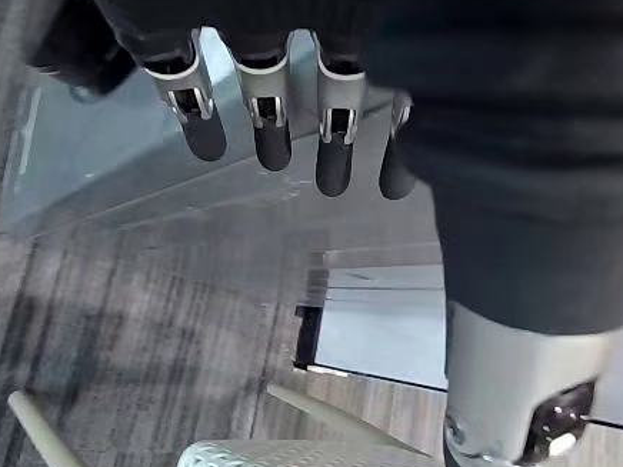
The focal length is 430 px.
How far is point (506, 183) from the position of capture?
0.053 m

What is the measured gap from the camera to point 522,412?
0.070m

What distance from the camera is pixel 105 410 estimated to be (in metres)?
0.653

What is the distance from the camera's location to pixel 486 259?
61 mm

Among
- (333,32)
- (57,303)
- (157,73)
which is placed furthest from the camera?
(57,303)

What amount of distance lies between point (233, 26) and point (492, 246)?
0.174 feet

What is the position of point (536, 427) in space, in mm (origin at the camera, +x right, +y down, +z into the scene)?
(38, 33, 71)

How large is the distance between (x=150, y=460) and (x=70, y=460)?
230 millimetres

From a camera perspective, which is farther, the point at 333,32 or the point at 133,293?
the point at 133,293

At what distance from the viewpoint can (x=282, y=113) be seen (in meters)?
0.151

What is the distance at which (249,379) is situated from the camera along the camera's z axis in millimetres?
827

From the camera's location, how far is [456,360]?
0.074 meters

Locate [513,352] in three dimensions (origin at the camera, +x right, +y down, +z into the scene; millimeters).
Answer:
(31, 19, 66)

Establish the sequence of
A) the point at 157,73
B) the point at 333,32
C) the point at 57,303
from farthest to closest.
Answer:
1. the point at 57,303
2. the point at 157,73
3. the point at 333,32

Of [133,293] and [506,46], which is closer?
[506,46]

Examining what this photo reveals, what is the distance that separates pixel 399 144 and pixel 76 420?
73.9cm

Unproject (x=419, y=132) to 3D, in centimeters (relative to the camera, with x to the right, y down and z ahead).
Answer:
(1.4, -1.3, 5.9)

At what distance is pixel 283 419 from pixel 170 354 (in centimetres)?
29.5

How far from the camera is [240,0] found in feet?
0.217

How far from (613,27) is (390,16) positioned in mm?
22

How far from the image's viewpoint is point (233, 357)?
0.811m

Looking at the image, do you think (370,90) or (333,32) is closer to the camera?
(333,32)

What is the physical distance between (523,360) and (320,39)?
80 millimetres
